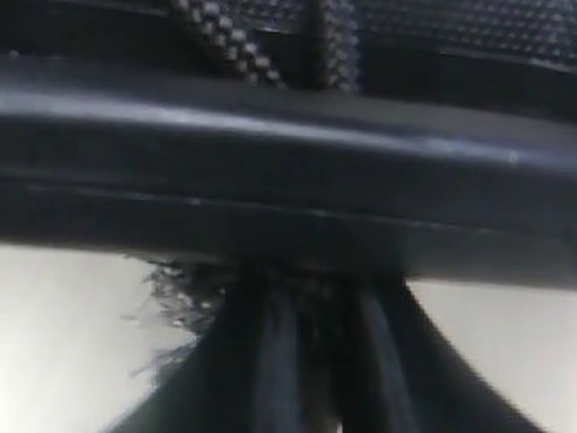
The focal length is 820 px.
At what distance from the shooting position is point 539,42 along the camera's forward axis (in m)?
0.096

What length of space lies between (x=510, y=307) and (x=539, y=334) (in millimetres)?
13

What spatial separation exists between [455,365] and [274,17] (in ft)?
0.138

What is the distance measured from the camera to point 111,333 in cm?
26.4

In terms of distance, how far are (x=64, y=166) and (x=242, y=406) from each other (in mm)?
28

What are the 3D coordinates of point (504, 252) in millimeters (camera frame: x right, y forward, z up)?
(24, 91, -4)

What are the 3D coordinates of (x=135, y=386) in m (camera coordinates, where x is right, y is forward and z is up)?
(-0.046, 0.261, -0.051)

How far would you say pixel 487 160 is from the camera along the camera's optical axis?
8.4cm

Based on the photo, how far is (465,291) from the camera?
281mm

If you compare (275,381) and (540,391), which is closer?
(275,381)

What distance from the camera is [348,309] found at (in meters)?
0.099

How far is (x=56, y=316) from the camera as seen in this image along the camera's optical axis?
262 millimetres

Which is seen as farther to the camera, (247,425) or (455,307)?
(455,307)

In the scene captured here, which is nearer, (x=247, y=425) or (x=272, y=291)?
(x=247, y=425)

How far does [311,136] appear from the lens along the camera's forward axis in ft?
0.266

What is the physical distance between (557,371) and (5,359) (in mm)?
176

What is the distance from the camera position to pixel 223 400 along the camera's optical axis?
0.262ft

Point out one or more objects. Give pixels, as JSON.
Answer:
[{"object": "fuzzy tuft", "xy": [176, 294]}]
